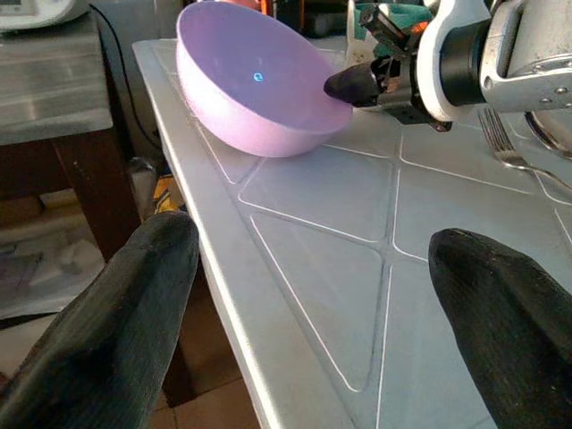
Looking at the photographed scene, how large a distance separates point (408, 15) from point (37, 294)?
857mm

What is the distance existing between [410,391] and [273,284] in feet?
0.26

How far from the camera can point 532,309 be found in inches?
2.47

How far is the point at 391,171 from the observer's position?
0.28 meters

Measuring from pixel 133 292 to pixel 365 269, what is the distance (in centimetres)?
14.8

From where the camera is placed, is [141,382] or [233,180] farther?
[233,180]

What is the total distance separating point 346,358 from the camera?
0.498ft

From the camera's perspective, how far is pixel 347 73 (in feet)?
0.92

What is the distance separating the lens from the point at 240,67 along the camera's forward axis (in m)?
0.32

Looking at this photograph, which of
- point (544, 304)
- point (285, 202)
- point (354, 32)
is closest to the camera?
point (544, 304)

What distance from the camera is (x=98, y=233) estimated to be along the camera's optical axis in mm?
475

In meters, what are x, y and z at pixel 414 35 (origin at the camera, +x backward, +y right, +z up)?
(-0.233, 0.083, 0.116)

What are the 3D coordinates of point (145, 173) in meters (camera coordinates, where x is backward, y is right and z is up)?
(-0.957, -0.375, 0.106)

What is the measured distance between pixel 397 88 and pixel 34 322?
34.43 inches

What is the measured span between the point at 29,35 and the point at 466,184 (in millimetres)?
740

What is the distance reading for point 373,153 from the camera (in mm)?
303

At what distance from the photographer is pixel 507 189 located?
0.859 feet

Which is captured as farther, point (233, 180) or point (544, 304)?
point (233, 180)

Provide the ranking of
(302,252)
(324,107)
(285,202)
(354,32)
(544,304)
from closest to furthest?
(544,304) < (302,252) < (285,202) < (324,107) < (354,32)

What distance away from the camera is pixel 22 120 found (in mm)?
358

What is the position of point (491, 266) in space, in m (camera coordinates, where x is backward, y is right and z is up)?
(-0.074, 0.042, -0.011)

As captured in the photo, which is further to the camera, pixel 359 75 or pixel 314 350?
pixel 359 75

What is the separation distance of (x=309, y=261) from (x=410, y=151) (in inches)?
6.38
